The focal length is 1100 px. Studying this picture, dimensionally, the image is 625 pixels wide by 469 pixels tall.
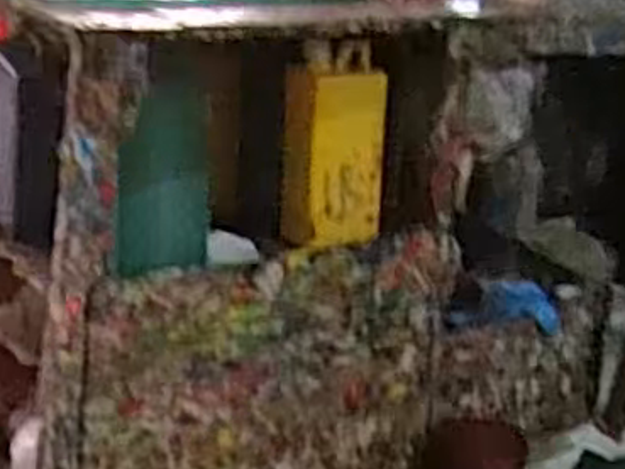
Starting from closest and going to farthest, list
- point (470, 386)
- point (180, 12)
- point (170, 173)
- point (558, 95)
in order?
point (180, 12) → point (170, 173) → point (470, 386) → point (558, 95)

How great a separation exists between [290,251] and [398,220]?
157 mm

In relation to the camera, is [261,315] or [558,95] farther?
[558,95]

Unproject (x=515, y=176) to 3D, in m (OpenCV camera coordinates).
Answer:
(0.350, -0.099, 1.865)

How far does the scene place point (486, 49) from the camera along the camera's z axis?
43.40 inches

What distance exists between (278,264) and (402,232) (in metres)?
0.16

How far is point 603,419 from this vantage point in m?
1.48

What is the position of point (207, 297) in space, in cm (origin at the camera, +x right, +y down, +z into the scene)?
(-9.3, 5.5, 99.0)

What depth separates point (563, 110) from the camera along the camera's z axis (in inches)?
81.90

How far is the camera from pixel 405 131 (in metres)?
1.10

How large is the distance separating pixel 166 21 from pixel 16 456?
49.2 cm

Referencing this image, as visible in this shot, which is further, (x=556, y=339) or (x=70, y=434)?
(x=556, y=339)

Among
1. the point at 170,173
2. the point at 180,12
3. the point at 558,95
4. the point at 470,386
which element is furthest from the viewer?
the point at 558,95

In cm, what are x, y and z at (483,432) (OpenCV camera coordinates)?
(19.0, 22.0, 121.9)

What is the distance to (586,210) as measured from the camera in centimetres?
211.6

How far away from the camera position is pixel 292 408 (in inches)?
43.08

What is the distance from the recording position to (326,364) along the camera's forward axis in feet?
3.60

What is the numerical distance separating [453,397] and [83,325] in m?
0.49

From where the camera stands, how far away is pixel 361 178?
1125 millimetres

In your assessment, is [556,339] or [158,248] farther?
[556,339]

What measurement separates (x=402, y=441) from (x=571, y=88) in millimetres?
1075

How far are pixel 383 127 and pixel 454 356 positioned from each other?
0.987 ft

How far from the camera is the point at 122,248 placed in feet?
3.41
